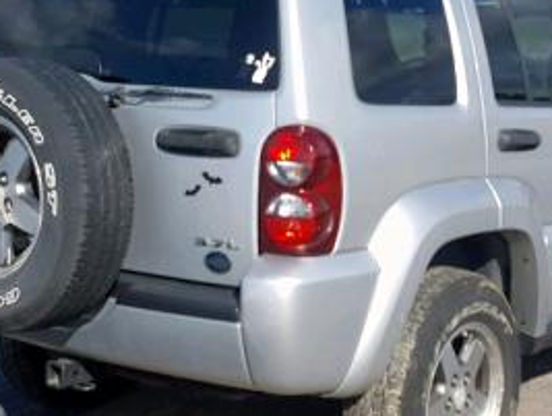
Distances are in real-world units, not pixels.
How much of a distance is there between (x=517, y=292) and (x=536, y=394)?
42.9 inches

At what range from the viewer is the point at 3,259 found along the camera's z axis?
4.29 meters

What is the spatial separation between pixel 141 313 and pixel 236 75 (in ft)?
2.52

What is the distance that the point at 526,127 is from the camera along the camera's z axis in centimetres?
487

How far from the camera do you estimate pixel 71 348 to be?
4.40 meters

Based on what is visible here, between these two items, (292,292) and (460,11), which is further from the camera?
(460,11)

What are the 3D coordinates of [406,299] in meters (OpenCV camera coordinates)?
(0.40, 0.28, 4.26)

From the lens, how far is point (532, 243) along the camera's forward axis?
4.87 m

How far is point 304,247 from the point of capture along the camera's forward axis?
406 cm

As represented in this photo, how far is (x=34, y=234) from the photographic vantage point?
417 cm

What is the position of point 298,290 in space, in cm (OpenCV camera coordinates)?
(7, 24, 398)

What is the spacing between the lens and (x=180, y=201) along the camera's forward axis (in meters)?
4.17

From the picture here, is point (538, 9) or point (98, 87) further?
point (538, 9)

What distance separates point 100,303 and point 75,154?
1.65ft

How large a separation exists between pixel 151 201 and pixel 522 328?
1.56 metres

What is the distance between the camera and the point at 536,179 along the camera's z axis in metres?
4.93

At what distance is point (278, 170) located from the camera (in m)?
4.04

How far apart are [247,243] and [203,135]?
13.5 inches

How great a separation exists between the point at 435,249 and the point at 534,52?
1.10m

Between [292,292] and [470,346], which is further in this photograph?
[470,346]

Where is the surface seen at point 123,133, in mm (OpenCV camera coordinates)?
(-465, -227, 4240)
